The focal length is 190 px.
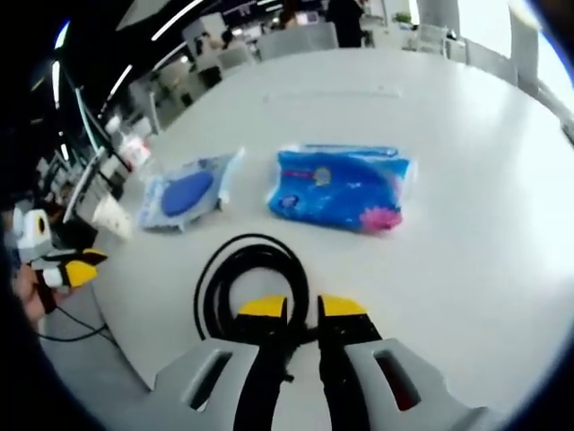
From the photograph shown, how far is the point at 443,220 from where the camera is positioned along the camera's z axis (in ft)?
0.463

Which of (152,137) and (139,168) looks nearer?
(139,168)

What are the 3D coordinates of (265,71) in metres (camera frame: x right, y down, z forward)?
(-0.125, -0.548, 0.597)

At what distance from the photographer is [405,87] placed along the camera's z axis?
0.963ft

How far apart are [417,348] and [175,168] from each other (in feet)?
1.498

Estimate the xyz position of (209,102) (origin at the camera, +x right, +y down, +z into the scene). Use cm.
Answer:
(-30.7, -37.9, 54.1)

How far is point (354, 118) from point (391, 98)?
10.9 cm

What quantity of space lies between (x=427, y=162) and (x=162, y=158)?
0.545 meters

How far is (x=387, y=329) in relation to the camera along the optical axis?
0.360 ft

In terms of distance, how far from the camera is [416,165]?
0.598ft

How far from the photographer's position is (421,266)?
0.128 metres

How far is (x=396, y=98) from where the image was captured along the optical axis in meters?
0.272

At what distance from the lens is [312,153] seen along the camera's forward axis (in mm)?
184

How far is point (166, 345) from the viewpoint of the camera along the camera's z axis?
135 mm

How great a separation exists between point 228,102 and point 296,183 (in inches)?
17.02

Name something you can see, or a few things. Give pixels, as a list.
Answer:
- coiled black cable (256,282)
- white table (466,225)

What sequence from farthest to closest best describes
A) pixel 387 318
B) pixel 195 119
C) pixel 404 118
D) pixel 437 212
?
pixel 195 119 > pixel 404 118 > pixel 437 212 > pixel 387 318
